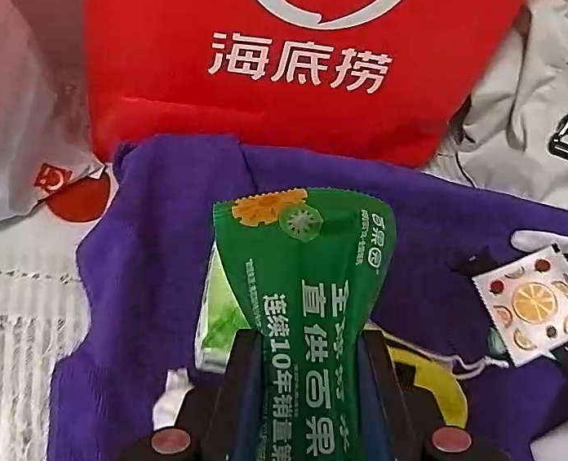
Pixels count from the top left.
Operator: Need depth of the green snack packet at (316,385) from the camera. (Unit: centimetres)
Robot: 11.6 cm
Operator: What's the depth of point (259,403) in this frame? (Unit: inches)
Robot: 4.2 in
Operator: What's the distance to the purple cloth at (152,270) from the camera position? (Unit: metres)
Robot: 0.237 m
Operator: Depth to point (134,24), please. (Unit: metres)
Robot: 0.225 m
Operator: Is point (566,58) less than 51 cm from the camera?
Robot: yes
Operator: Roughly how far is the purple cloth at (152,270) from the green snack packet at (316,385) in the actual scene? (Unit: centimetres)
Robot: 14.2 cm
